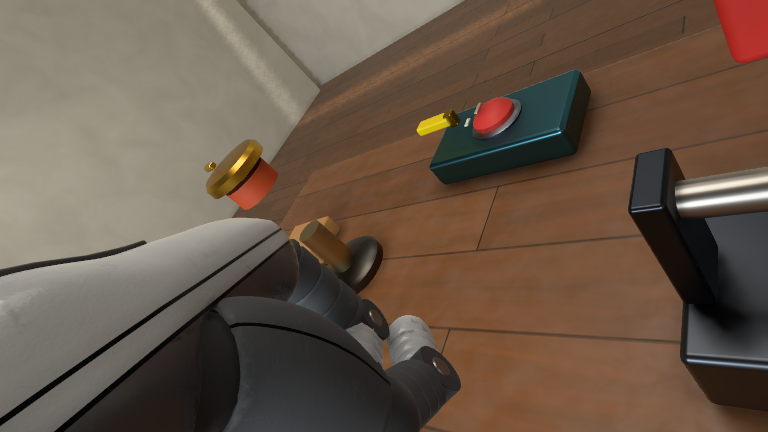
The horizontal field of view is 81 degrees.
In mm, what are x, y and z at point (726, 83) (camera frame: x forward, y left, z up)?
(620, -468, 181)

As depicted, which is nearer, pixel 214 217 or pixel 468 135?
pixel 468 135

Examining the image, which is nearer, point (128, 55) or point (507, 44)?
point (507, 44)

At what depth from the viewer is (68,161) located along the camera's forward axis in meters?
3.805

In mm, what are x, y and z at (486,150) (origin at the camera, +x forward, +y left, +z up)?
(795, -180, 115)

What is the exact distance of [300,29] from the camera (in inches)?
207.02

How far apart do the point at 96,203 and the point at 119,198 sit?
7.22 inches

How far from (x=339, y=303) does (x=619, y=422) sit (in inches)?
16.70

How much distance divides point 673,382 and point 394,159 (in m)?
0.822

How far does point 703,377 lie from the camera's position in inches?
14.45

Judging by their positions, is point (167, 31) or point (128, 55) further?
point (167, 31)

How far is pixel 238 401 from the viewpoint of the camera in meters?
0.078

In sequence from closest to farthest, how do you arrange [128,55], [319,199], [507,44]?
[319,199] < [507,44] < [128,55]

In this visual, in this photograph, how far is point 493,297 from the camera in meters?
0.650

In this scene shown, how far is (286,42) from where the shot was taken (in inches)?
216.94

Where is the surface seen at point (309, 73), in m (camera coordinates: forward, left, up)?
(5.788, 0.952, 1.821)

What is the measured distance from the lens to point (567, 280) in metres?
0.587

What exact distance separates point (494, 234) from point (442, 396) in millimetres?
627

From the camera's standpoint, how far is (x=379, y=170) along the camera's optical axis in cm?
117.4

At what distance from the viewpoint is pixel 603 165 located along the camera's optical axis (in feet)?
2.207

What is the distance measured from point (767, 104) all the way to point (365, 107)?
3.722 metres

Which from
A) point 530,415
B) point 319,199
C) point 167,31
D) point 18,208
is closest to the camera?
point 530,415

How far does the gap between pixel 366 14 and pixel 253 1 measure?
4.703 ft
